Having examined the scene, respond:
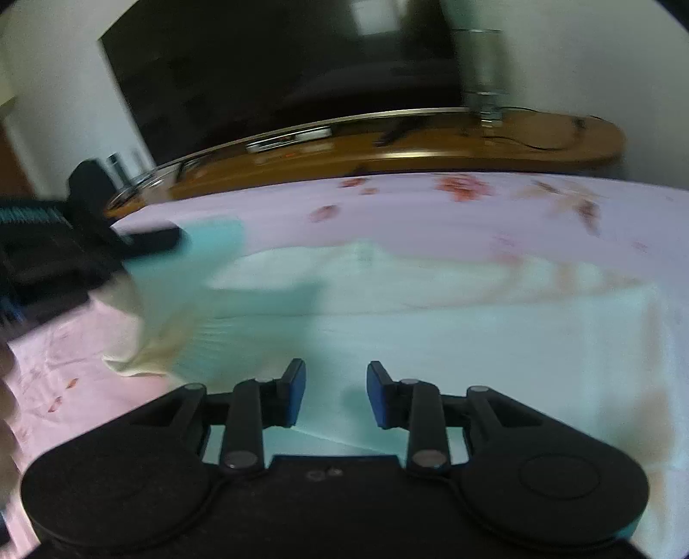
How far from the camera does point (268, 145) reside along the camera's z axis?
3.060 ft

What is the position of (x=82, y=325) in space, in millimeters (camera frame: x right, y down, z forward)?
(-367, 46, 351)

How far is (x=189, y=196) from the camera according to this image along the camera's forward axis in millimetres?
989

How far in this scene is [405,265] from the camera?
0.919 feet

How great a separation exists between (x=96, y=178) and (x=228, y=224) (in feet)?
6.55

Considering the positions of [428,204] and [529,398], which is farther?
[428,204]

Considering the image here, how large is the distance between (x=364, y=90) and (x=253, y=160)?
1.430 feet

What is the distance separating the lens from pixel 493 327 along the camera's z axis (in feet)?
0.69

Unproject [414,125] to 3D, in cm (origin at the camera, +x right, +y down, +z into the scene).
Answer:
(20.2, -44.9, 75.6)

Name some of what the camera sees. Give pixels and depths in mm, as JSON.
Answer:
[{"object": "pink flowered bed", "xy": [431, 207], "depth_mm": 340}, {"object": "white knitted garment", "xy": [452, 344], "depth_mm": 210}, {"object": "wooden TV bench", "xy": [388, 151], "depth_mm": 703}]

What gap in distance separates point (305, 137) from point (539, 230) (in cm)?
79.4

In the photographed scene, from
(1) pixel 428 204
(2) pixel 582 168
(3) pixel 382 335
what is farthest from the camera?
(2) pixel 582 168

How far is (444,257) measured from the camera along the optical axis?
277 millimetres

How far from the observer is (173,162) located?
108.9cm

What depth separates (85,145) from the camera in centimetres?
152.1

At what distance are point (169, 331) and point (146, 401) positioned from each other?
0.08 m

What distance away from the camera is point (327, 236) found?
1.136 feet

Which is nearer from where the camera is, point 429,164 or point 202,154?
point 429,164
